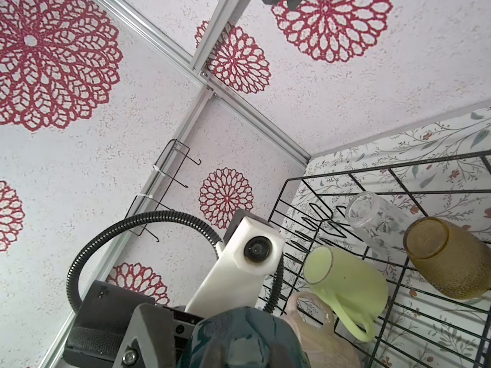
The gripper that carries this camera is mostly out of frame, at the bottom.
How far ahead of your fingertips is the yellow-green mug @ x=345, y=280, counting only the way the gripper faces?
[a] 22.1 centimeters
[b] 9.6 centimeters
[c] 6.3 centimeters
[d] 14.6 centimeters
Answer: a
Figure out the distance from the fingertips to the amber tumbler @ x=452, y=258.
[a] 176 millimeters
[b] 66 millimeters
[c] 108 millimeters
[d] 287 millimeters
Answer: d
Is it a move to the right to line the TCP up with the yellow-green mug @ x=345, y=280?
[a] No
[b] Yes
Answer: b
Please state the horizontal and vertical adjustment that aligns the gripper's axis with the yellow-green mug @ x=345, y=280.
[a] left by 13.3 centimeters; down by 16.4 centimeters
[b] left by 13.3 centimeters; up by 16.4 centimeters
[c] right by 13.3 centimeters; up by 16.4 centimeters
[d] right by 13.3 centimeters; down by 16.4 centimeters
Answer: d
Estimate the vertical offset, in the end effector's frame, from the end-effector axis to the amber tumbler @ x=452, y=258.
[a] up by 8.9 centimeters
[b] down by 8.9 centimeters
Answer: b
